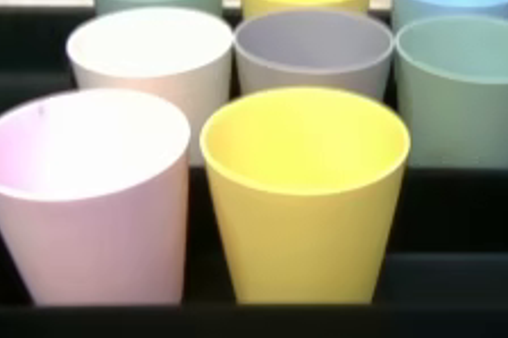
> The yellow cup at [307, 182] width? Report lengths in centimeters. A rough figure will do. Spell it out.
six centimetres
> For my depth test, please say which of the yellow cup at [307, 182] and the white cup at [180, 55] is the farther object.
the white cup
